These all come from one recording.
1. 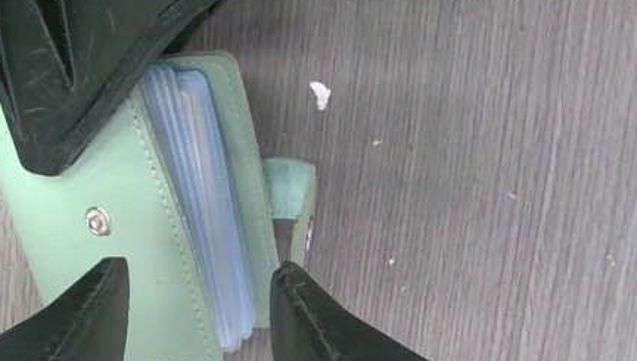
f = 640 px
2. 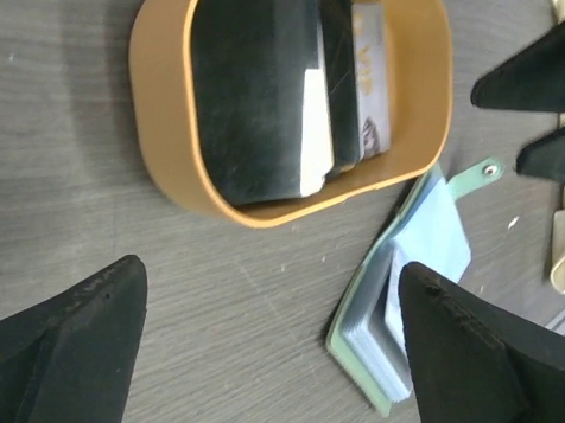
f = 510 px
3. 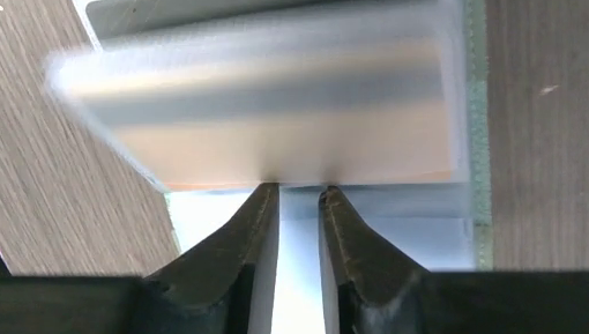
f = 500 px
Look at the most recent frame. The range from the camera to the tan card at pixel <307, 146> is 12.8 centimetres.
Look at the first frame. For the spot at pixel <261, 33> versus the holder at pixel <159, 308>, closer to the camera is the holder at pixel <159, 308>.
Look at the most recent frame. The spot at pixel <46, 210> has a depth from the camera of 19.5 centimetres.
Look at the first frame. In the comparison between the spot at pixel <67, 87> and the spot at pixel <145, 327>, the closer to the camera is the spot at pixel <67, 87>.
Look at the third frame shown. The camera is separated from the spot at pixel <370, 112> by 11.5 centimetres.
